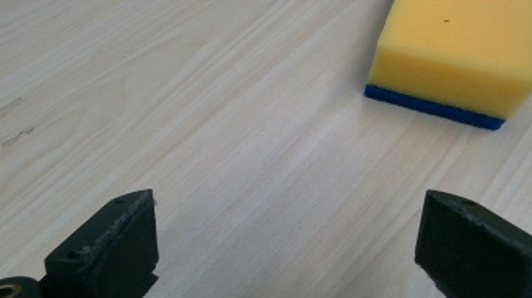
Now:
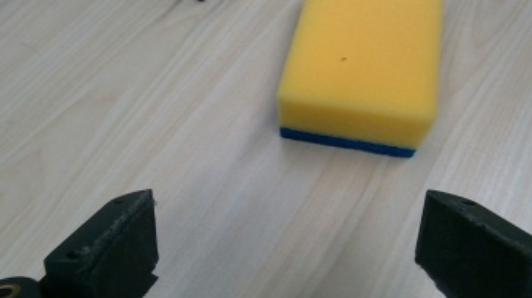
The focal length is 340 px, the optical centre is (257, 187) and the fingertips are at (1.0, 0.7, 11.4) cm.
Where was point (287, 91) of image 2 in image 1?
[389, 40]
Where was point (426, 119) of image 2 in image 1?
[530, 80]
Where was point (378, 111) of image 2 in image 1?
[479, 69]
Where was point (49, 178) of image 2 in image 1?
[130, 103]
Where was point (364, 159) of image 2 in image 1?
[446, 128]
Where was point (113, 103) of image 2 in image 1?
[199, 47]
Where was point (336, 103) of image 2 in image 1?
[436, 57]
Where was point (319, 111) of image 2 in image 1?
[416, 65]
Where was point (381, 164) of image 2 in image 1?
[463, 135]
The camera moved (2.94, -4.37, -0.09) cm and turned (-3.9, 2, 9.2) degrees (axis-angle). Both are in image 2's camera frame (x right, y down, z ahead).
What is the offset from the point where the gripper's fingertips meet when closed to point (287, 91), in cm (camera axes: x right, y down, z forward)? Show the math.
Match in image 1: (389, 40)
Lens distortion: small
Corrected for the turn = (389, 40) rotated by (3.9, -2, -9.2) degrees = (352, -5)
Parallax in y = -5 - 91 = -96 px
Pixels from centre = -5 - 187 = -192 px
Depth = (focal length · move down - pixels from centre · move ahead) / parallax = (340 · (-4.37) - (-192) · (-0.09)) / (-96) = (-1485.8 - 17.28) / (-96) = -1503.08 / (-96) = 15.7 cm
Right of the camera = (x - centre x) · depth / focal length = (287 - 257) · 15.7 / 340 = 1.4 cm
Down from the camera = (y - centre y) · depth / focal length = (91 - 187) · 15.7 / 340 = -4.4 cm
From the fingertips = (right, down, depth) - fingertips = (1.4, -4.4, 15.7) - (1.0, 0.7, 11.4) = (0.4, -5.1, 4.3) cm
Between the fingers? no
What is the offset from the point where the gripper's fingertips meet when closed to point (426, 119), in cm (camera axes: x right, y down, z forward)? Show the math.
Match in image 1: (530, 80)
Lens distortion: small
Corrected for the turn = (530, 80) rotated by (3.9, -2, -9.2) degrees = (496, 15)
Parallax in y = 15 - 119 = -104 px
Pixels from centre = 15 - 187 = -172 px
Depth = (focal length · move down - pixels from centre · move ahead) / parallax = (340 · (-4.37) - (-172) · (-0.09)) / (-104) = (-1485.8 - 15.48) / (-104) = -1501.28 / (-104) = 14.4 cm
Right of the camera = (x - centre x) · depth / focal length = (426 - 257) · 14.4 / 340 = 7.2 cm
Down from the camera = (y - centre y) · depth / focal length = (119 - 187) · 14.4 / 340 = -2.9 cm
From the fingertips = (right, down, depth) - fingertips = (7.2, -2.9, 14.4) - (1.0, 0.7, 11.4) = (6.2, -3.6, 3.0) cm
Between the fingers? no
